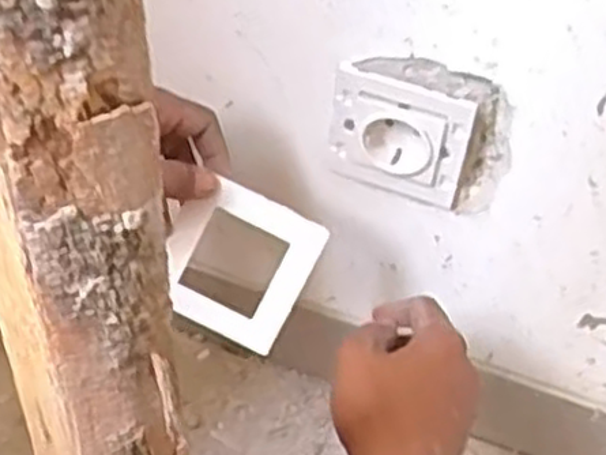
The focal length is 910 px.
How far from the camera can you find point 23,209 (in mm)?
238

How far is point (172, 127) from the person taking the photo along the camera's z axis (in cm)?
50.9

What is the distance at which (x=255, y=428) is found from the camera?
71.4 centimetres

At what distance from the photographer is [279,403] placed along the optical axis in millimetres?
728

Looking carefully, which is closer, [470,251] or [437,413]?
[437,413]

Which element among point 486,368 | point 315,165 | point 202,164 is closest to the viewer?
point 202,164

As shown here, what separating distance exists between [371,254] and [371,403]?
185 mm

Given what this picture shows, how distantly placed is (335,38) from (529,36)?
108 mm

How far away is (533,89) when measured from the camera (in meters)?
0.503

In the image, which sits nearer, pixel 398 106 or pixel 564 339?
pixel 398 106

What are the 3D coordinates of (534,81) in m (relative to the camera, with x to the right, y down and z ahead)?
(0.123, -0.078, 0.499)

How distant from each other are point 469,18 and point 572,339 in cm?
23.8

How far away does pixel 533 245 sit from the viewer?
574 millimetres

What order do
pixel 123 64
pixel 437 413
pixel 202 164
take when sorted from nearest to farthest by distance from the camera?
pixel 123 64, pixel 437 413, pixel 202 164

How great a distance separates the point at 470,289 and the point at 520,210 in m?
0.079

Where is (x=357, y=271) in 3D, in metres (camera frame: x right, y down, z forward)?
(0.039, 0.032, 0.653)

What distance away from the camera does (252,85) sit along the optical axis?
1.906ft

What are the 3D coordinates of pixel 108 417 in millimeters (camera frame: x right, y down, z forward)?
(-65, 63, 298)

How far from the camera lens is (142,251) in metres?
0.255

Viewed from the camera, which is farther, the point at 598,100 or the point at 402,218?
the point at 402,218

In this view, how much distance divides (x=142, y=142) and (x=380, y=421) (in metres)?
0.270

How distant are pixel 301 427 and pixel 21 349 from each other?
1.455ft

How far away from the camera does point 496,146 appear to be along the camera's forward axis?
548 mm
